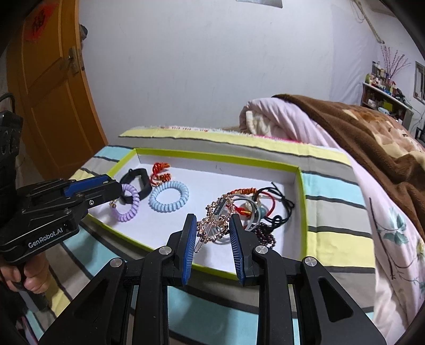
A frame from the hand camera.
(1) Distance from camera to the rose-gold hair clip at (213, 225): does it exceed 10 inches?
Solution: No
(2) From the camera's point of view, is the surface at (94, 266) or the surface at (213, 102) farther away?
Solution: The surface at (213, 102)
(3) Estimate the distance between the camera and the surface at (173, 197).
Solution: 8.7 inches
(4) I'd like to know the distance between the rose-gold hair clip at (213, 225) and the surface at (237, 89).
Solution: 48.7 inches
